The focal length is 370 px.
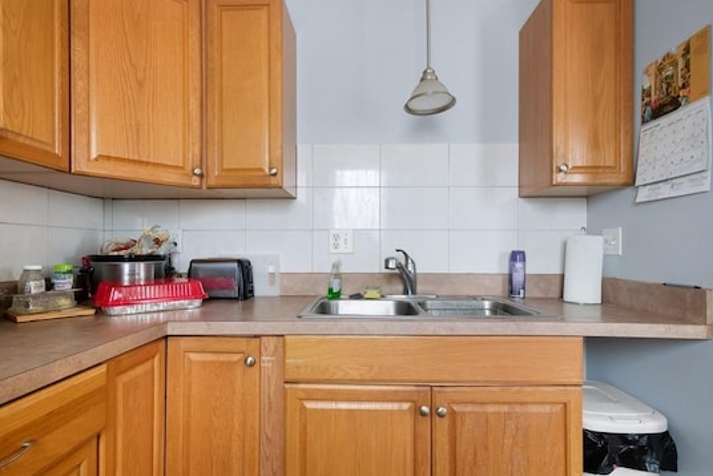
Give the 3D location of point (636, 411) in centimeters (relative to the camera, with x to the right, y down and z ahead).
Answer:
(88, 55, 116)

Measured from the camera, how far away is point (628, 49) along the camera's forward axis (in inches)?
55.0

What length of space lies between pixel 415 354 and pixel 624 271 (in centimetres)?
93

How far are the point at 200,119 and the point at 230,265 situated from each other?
1.94 feet

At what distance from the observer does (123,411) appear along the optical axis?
36.0 inches

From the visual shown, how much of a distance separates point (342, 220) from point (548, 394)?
1.06 m

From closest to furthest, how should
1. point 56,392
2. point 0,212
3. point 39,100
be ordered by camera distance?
point 56,392 → point 39,100 → point 0,212

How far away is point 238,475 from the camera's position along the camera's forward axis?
1092 mm

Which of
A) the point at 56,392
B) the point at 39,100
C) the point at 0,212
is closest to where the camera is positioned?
the point at 56,392

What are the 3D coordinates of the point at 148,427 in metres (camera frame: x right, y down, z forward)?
(-0.59, 0.54, 1.01)

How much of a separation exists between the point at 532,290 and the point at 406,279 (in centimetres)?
60

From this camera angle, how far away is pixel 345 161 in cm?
174

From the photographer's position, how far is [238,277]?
60.4 inches

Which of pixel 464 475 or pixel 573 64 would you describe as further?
pixel 573 64

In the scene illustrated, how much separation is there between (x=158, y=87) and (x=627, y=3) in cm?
174

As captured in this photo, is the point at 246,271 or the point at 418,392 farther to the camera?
the point at 246,271

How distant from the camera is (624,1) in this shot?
1.40 metres

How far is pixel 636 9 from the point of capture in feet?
4.57

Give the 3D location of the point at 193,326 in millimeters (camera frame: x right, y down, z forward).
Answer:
(-496, 270, 1099)

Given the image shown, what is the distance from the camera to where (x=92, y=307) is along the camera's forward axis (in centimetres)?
124

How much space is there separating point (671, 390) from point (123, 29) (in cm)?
215

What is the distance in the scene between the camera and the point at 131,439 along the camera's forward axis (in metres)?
0.94

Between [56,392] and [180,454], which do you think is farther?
[180,454]
